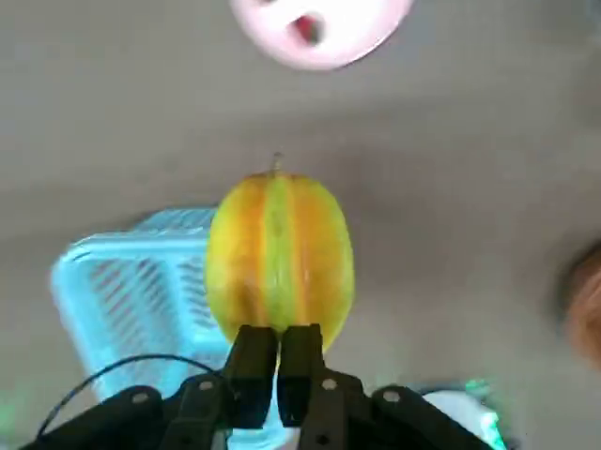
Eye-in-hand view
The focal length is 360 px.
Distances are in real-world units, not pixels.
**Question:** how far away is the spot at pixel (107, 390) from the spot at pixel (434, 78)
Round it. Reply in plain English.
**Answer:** The Euclidean distance from the spot at pixel (434, 78) to the spot at pixel (107, 390) measures 56 centimeters.

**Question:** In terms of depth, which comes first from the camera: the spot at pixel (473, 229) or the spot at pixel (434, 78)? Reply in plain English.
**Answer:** In the comparison between the spot at pixel (473, 229) and the spot at pixel (434, 78), the closer to the camera is the spot at pixel (434, 78).

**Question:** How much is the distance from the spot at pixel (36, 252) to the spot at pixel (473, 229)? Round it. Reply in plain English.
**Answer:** The direct distance between the spot at pixel (36, 252) and the spot at pixel (473, 229) works out to 68 centimeters.

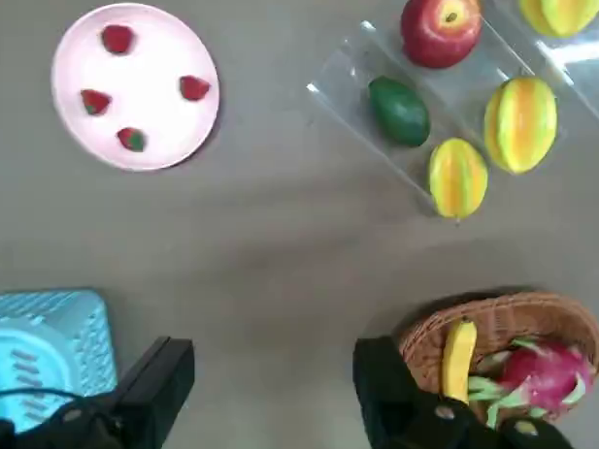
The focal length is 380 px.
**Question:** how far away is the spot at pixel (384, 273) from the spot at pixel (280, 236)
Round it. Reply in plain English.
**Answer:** The Euclidean distance from the spot at pixel (280, 236) to the spot at pixel (384, 273) measures 18 centimeters.

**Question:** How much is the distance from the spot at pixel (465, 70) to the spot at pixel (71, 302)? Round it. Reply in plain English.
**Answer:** The direct distance between the spot at pixel (465, 70) and the spot at pixel (71, 302) works out to 62 centimeters.

